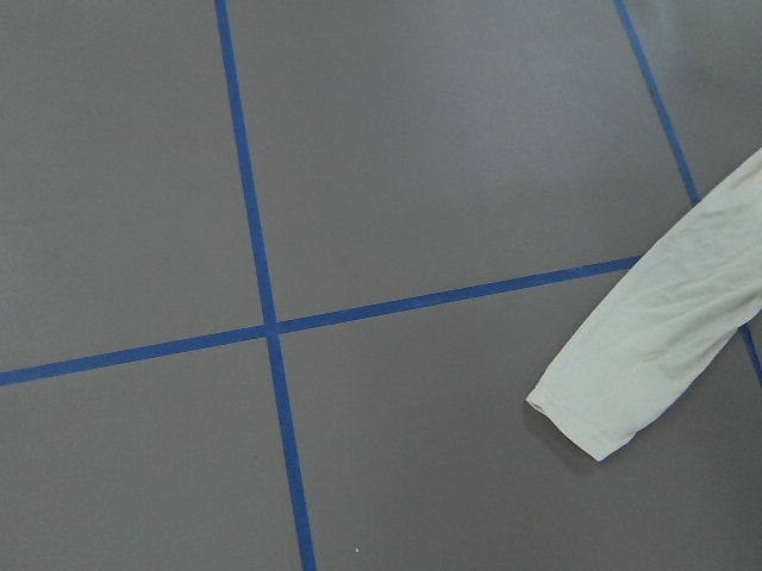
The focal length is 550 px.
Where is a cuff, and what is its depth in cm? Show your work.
Position in the image: (579, 426)
Edges: (526, 398), (614, 451)
Apparent size = √((614 − 526)² + (451 − 398)²) = 103 px
Actual size ≈ 8.0 cm
Distance = focal length × actual size / apparent size = 550 × 8.0 / 103 = 42.7 cm
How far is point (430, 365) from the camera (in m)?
0.444
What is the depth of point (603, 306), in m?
0.474
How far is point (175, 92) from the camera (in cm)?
48.3
